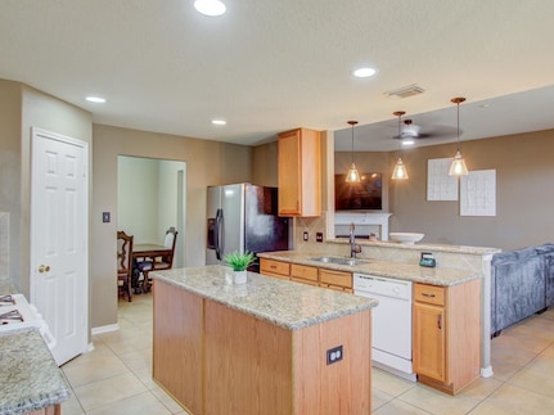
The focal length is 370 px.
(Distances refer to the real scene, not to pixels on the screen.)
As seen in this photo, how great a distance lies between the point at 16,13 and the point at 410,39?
210 centimetres

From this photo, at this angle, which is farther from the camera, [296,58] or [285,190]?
[285,190]

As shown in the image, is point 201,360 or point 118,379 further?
point 118,379

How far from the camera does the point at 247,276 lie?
9.04 feet

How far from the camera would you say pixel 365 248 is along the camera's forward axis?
4092mm

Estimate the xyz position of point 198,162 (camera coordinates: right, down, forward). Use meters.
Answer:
(-1.11, -0.65, 5.37)

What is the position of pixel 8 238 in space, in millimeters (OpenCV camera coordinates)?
(-2020, 231, 2916)

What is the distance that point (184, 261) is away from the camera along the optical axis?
531 cm

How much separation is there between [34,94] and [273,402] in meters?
3.04

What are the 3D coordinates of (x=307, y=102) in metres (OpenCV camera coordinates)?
(0.30, -0.99, 3.43)

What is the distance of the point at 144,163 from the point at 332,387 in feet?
22.4

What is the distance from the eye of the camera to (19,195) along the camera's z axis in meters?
3.03

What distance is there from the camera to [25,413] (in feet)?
3.53

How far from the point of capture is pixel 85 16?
1.94 meters

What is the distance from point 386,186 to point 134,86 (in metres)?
6.53

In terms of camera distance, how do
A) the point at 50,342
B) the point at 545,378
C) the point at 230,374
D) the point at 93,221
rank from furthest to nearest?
the point at 93,221 → the point at 545,378 → the point at 230,374 → the point at 50,342

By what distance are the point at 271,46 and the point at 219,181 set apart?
3.49m

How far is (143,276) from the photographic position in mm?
6539

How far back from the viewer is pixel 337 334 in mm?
1921

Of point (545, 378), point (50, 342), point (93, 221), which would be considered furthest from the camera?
point (93, 221)

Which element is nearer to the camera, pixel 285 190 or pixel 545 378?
pixel 545 378

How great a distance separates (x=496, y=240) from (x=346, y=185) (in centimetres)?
320

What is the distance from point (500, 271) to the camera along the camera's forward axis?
3898mm
